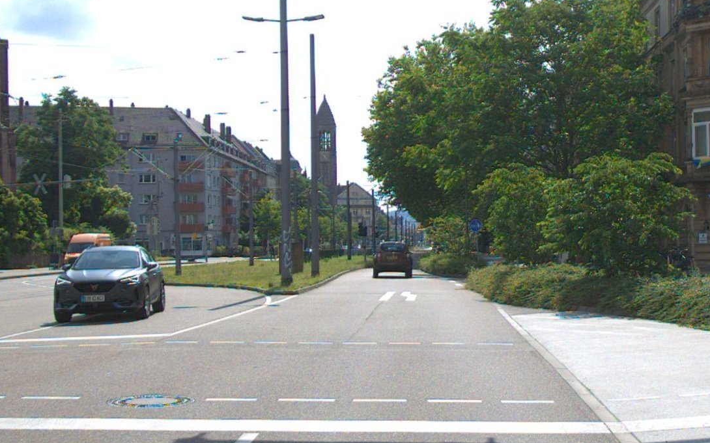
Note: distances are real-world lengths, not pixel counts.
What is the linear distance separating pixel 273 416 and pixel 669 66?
5227 cm

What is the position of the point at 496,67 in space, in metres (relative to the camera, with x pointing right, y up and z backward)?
(7.35, 7.68, -54.64)

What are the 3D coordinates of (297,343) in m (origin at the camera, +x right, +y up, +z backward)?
(-0.85, -1.73, -15.82)

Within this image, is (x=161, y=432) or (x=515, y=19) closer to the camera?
(x=161, y=432)

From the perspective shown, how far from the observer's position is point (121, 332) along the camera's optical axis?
1858 cm

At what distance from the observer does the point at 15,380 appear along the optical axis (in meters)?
11.7

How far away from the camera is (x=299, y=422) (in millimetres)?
8818

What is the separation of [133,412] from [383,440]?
2.56 metres

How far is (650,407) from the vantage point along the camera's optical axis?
927 cm

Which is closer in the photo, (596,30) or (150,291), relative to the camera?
(150,291)

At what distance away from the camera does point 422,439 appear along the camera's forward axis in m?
7.99

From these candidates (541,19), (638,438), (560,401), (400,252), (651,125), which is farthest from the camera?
(541,19)

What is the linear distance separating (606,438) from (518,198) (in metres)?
23.9

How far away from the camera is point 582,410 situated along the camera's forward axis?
9.17m

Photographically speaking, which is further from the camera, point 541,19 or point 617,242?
point 541,19

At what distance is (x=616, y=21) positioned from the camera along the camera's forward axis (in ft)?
170

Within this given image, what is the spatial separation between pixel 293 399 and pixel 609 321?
404 inches

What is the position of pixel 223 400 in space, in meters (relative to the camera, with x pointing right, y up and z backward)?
(-1.23, -1.61, -10.10)

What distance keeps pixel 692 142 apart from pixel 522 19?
1068 centimetres

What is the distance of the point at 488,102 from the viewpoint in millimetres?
54196

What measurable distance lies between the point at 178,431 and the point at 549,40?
47.9 metres

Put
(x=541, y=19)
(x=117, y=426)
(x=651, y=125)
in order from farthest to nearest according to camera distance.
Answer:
(x=541, y=19), (x=651, y=125), (x=117, y=426)

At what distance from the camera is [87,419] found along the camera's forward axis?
9.13 metres
